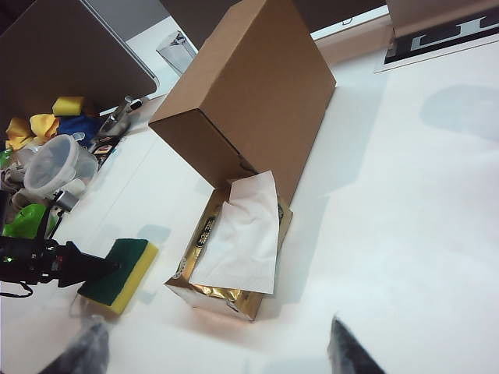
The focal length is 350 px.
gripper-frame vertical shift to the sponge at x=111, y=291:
293 millimeters down.
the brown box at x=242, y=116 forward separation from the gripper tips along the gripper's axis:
298 millimeters.
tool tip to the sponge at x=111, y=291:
442 millimeters.
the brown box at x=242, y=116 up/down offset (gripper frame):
52 millimeters down.
